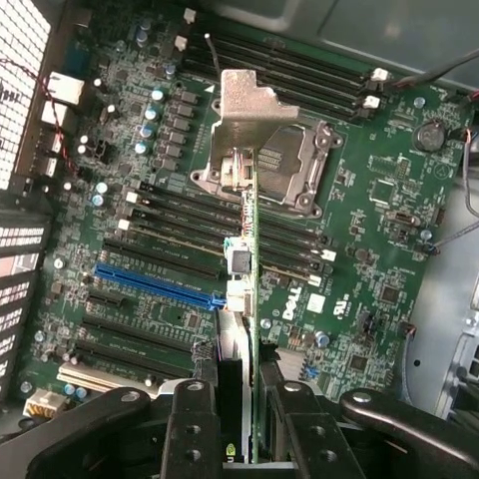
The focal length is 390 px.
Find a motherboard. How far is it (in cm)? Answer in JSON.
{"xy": [357, 177], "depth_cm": 29.9}
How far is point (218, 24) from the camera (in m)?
0.293
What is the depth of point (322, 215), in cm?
30.0
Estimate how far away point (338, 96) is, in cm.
29.1
